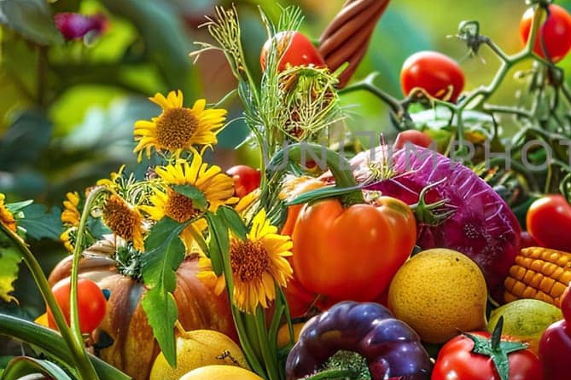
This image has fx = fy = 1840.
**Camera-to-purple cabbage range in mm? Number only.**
1101

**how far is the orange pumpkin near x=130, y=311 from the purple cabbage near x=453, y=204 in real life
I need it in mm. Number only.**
206

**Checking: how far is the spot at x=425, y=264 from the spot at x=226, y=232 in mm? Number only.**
154

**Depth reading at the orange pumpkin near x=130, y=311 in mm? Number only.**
1015

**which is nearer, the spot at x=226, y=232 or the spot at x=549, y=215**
spot at x=226, y=232

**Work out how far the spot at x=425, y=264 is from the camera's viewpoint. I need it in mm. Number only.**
1043

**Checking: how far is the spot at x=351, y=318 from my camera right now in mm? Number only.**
986

